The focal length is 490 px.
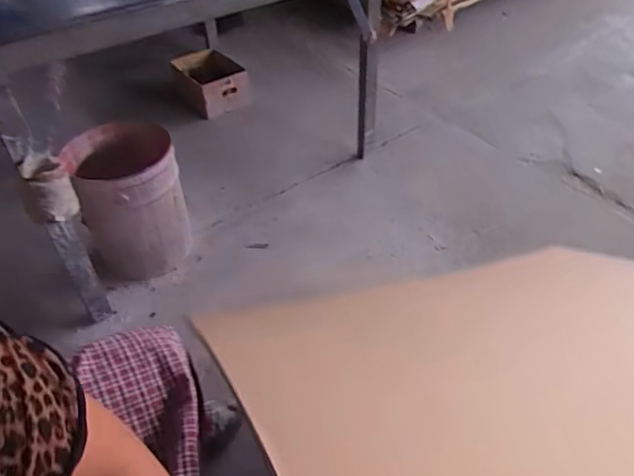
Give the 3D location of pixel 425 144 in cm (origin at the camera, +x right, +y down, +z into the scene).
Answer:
(42.7, -36.7, 194.1)

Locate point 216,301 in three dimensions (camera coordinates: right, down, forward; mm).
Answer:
(-293, 186, 1450)

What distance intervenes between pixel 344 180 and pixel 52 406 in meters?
1.565

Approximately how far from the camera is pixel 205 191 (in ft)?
5.539

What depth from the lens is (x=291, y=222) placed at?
1657 mm

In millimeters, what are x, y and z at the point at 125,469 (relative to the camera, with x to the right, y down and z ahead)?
(-138, 166, 356)

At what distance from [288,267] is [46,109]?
0.756m

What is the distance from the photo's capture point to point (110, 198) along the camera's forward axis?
124.6 centimetres

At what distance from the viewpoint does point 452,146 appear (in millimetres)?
1919

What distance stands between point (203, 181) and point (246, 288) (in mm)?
448

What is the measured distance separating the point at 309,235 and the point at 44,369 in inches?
51.73

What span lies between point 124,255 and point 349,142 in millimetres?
936

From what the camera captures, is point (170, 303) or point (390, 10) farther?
point (390, 10)

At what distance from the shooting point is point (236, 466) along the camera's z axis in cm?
94.8

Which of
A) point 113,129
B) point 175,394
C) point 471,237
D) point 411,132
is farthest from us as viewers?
point 411,132

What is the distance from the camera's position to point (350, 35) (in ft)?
8.902

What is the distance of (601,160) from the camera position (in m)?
1.864

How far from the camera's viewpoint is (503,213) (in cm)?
163.1

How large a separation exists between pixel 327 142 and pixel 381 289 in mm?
863

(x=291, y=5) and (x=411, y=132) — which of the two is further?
(x=291, y=5)

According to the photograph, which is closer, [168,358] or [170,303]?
[168,358]

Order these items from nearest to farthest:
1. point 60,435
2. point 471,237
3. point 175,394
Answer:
point 60,435
point 175,394
point 471,237

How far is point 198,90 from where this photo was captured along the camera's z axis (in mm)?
2075
